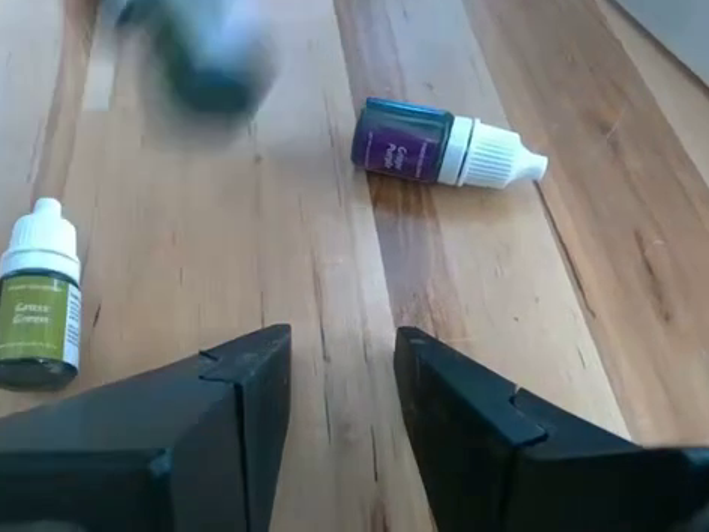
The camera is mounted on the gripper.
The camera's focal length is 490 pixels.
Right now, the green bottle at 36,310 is 7.2 centimeters from the gripper tips.
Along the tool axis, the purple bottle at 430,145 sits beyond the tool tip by 3.2 centimeters.
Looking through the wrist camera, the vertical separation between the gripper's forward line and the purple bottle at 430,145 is 4.0 centimeters up.
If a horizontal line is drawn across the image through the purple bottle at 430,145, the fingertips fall below it.
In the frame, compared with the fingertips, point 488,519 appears lower.
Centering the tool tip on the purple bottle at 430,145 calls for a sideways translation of 2.2 centimeters to the right.
